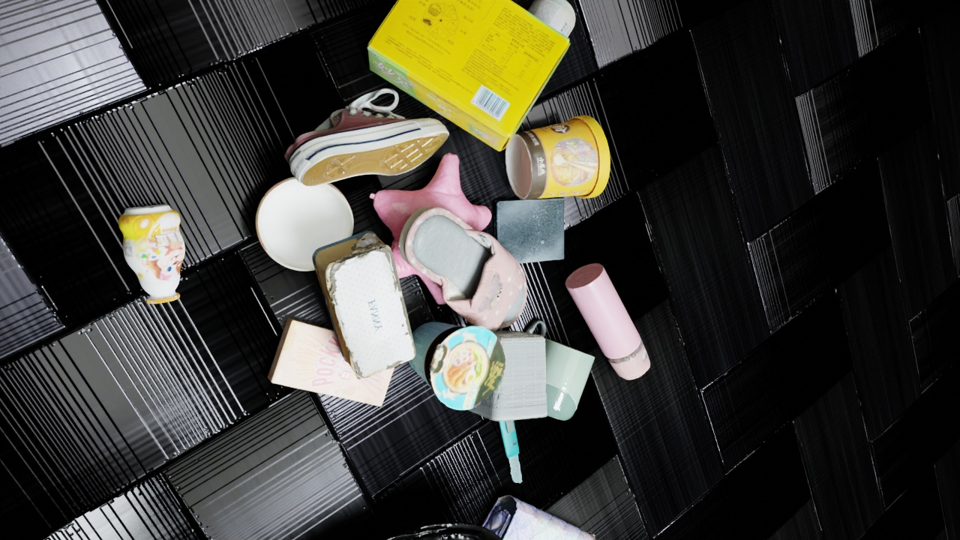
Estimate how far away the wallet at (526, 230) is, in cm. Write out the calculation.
Opposite edges: (496, 230), (564, 230)
True size parallel to the image plane ~ 10.3 cm
Size in pixels = 564 - 496 = 68 px
Focal length ~ 690 px
Depth = focal length * true size / size in pixels = 690 * 10.3 / 68 = 104.5 cm
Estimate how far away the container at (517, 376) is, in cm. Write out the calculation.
Opposite edges: (509, 332), (509, 421)
True size parallel to the image plane ~ 12.7 cm
Size in pixels = 421 - 332 = 89 px
Depth = focal length * true size / size in pixels = 690 * 12.7 / 89 = 98.5 cm
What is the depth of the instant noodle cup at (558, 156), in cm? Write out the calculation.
Opposite edges: (505, 156), (610, 156)
True size parallel to the image plane ~ 15.0 cm
Size in pixels = 610 - 505 = 105 px
Depth = focal length * true size / size in pixels = 690 * 15.0 / 105 = 98.6 cm
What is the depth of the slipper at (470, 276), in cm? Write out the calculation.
Opposite edges: (410, 215), (518, 316)
True size parallel to the image plane ~ 19.6 cm
Size in pixels = sqrt((518 - 410)**2 + (316 - 215)**2) = 148 px
Depth = focal length * true size / size in pixels = 690 * 19.6 / 148 = 91.4 cm
